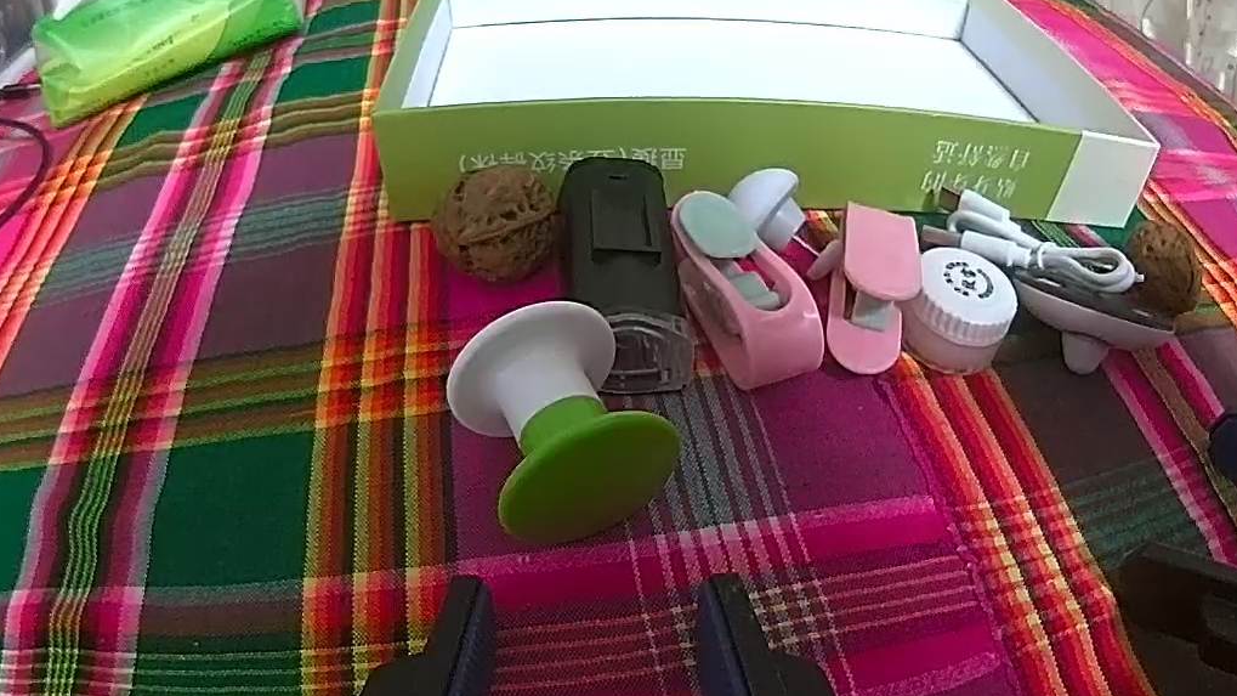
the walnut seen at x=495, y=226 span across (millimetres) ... 29
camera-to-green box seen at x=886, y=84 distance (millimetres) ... 259
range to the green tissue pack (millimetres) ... 270
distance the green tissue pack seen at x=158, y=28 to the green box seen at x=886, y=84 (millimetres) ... 320
